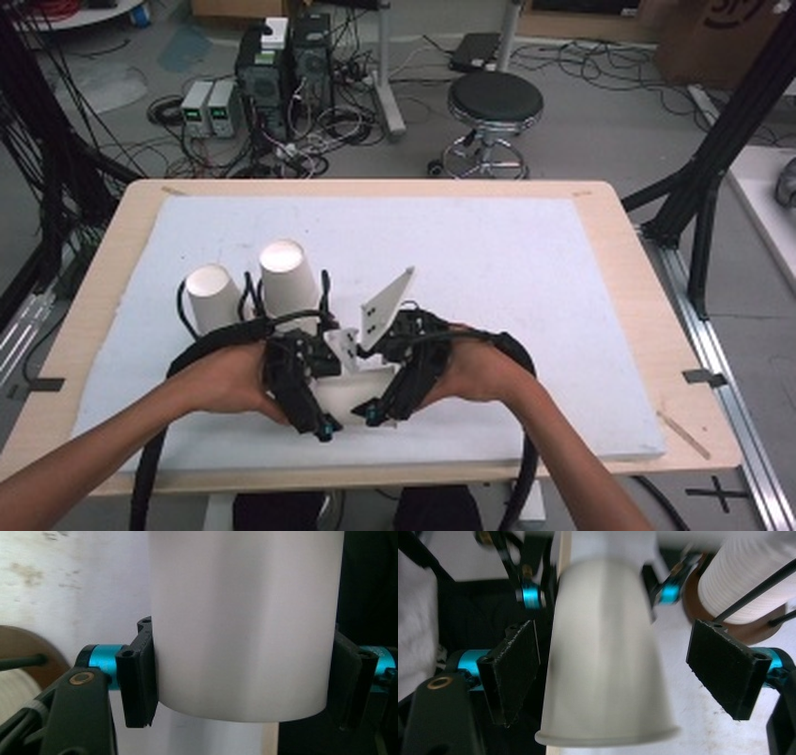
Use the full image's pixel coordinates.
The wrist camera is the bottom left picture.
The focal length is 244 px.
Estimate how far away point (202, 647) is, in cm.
6.7
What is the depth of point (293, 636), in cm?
6.6
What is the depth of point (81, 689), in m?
0.062
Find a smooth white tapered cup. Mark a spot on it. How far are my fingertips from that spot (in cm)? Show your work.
Where the fingertips would meet: at (234, 645), depth ~ 11.4 cm
Smooth white tapered cup: at (244, 607), depth ~ 6.3 cm
Forward = object depth - fingertip depth = 6.3 - 11.4 = -5.1 cm
Right of the fingertips ~ -0.1 cm
Down from the fingertips ~ -1.3 cm
Total distance = sqrt(forward**2 + right**2 + down**2) = sqrt((-5.1)**2 + (-0.1)**2 + (-1.3)**2) = 5.3 cm
